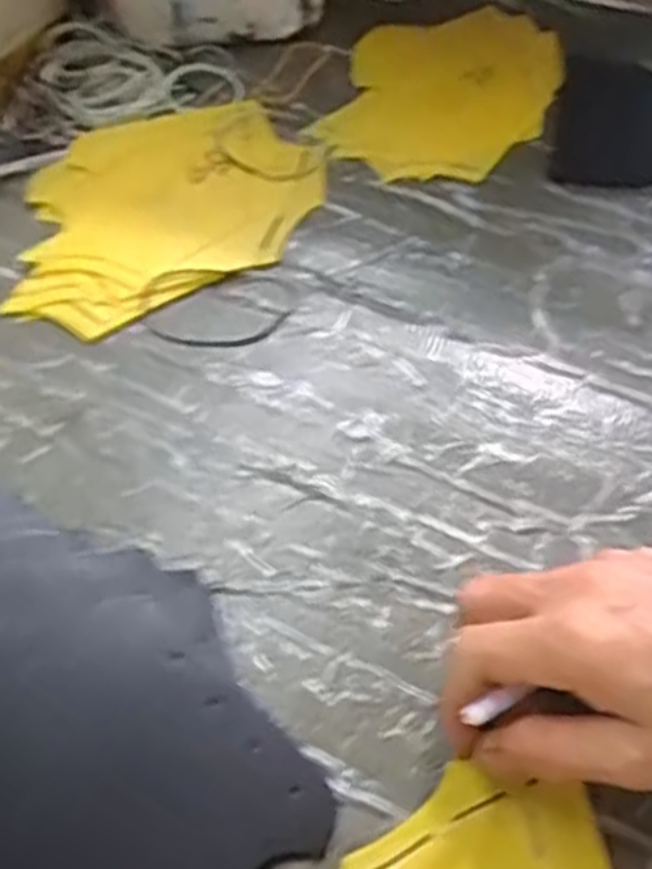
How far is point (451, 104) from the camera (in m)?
0.52
